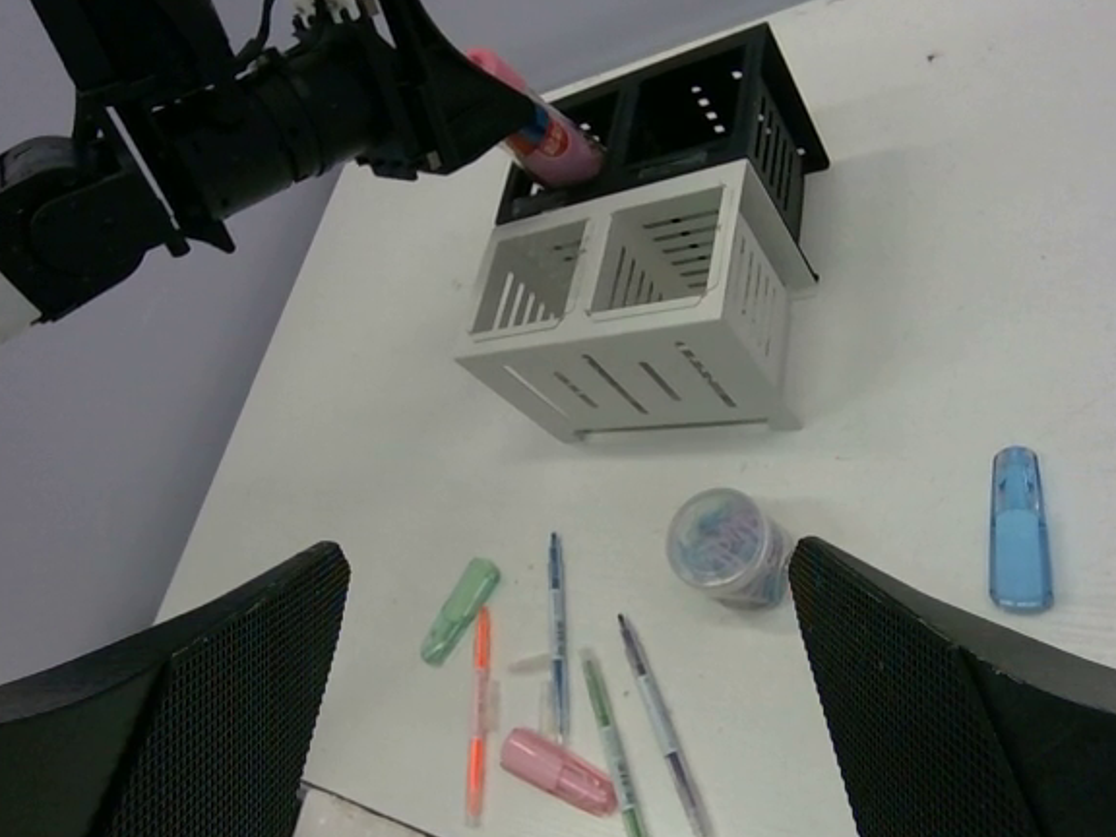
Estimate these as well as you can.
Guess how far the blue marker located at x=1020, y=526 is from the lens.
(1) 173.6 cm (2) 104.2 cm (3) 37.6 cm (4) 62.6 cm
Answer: 3
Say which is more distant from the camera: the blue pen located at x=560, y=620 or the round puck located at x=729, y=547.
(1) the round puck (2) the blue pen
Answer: 2
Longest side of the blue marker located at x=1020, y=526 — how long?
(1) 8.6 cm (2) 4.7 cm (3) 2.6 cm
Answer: 1
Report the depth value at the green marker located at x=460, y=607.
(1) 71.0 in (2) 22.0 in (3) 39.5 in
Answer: 2
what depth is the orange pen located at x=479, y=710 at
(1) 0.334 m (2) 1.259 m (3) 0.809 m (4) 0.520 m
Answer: 4
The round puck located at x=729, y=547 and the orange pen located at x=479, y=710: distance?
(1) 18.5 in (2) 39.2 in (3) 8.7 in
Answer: 3
